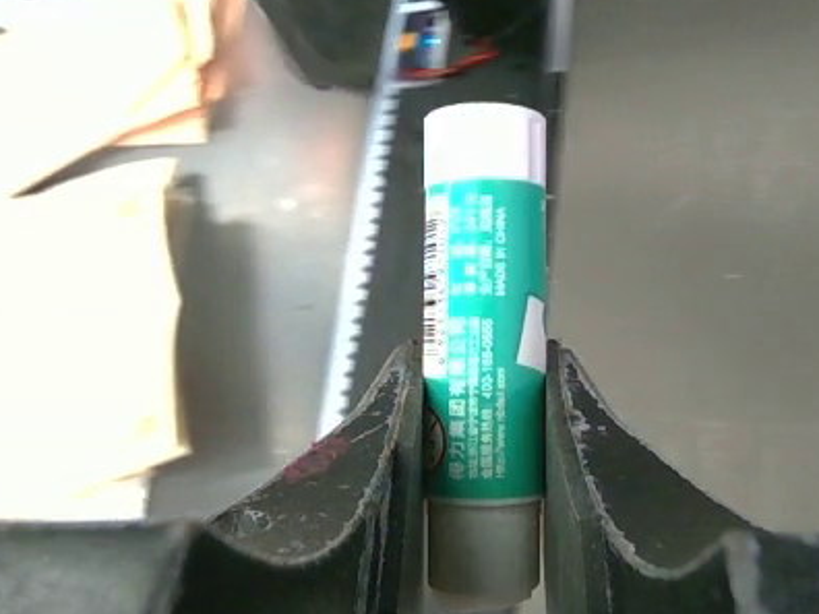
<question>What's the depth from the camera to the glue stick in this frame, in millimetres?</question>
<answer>124 millimeters.</answer>
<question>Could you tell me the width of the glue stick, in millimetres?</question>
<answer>18 millimeters.</answer>
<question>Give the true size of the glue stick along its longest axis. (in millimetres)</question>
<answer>74 millimeters.</answer>
